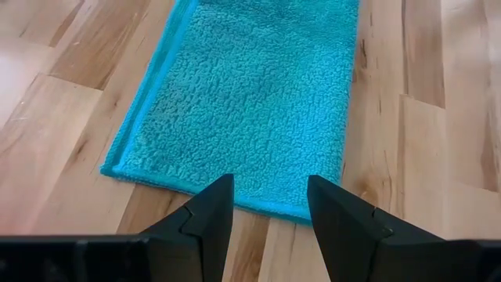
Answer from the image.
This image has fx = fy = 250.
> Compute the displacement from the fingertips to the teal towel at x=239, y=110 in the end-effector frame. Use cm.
2.0 left, then 1.5 up, then 8.7 forward
